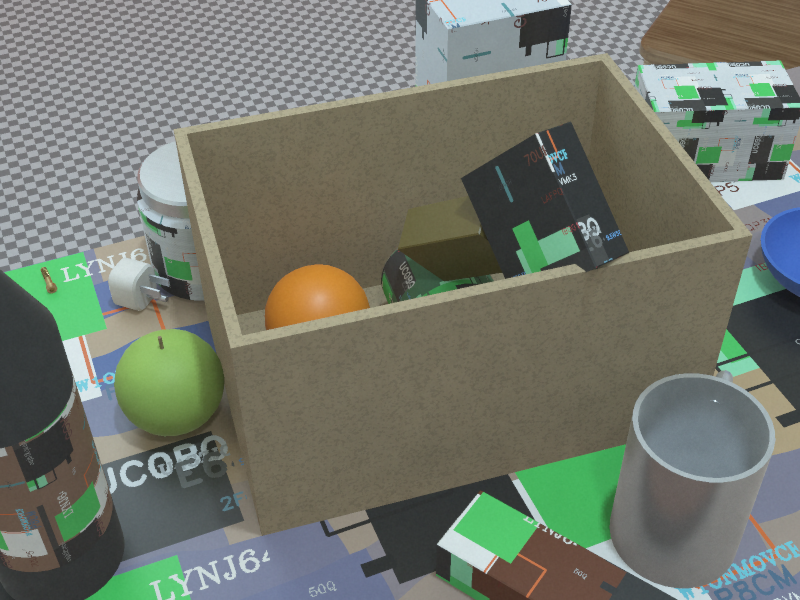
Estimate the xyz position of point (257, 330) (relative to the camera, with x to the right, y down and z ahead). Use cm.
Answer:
(-10.4, 2.2, 82.0)

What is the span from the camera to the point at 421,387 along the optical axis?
645 millimetres

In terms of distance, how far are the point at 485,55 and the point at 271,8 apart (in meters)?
2.270

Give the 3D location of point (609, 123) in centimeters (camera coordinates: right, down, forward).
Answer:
(14.5, -12.2, 77.9)

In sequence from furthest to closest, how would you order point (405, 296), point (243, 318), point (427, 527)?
point (243, 318), point (405, 296), point (427, 527)

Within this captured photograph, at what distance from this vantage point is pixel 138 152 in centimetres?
252.7

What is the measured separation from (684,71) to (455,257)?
0.339m

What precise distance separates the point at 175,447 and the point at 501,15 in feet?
1.244

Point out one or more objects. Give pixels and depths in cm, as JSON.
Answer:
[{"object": "box", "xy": [544, 206], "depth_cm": 62.6}]

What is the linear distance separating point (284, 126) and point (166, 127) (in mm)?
1943

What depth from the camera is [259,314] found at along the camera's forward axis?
0.832 metres

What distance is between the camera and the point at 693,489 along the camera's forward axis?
1.976 ft

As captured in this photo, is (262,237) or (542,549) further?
(262,237)

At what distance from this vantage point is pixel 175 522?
27.76 inches

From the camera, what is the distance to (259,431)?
0.630m

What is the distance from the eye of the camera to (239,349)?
1.906 feet

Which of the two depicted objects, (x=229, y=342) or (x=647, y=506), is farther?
(x=647, y=506)

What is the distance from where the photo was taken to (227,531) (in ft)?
2.297
